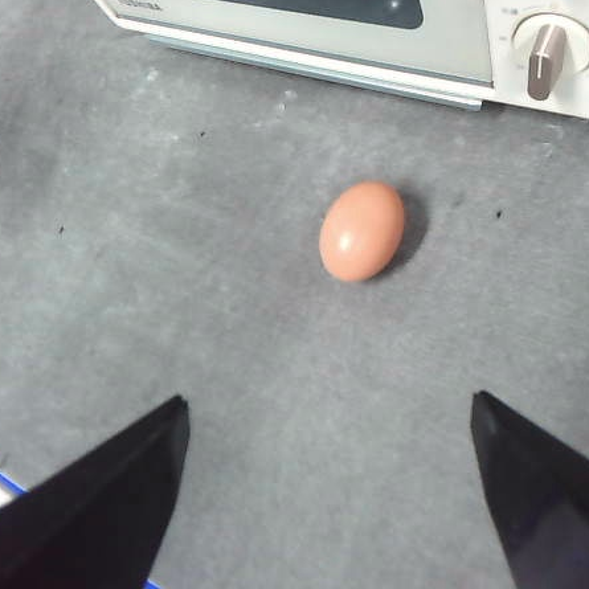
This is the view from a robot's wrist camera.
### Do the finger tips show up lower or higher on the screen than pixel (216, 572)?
Higher.

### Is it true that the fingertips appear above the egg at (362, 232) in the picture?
No.

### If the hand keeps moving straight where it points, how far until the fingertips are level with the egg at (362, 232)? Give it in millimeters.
Around 197 millimeters.

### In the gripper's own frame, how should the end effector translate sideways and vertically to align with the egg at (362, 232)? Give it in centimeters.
1.7 centimeters to the right, then 2.3 centimeters down.

